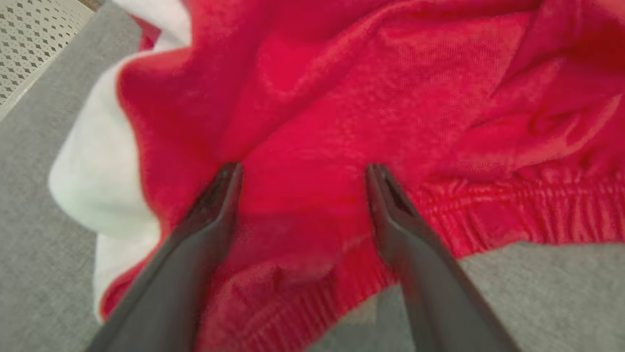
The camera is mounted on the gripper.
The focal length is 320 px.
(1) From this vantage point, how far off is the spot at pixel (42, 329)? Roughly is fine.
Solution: Maybe 0.09 meters.
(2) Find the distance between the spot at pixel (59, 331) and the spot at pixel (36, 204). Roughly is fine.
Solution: Just about 0.04 meters.
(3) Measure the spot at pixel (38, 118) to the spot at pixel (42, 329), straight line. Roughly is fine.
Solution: 0.07 meters or so.
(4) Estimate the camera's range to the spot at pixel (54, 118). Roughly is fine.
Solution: Its depth is about 0.10 meters.
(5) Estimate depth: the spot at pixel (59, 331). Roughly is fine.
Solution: Approximately 0.09 meters.
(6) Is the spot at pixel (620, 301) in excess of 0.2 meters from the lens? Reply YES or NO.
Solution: NO
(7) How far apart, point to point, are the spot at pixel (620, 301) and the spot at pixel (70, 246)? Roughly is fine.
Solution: My estimate is 0.16 meters.
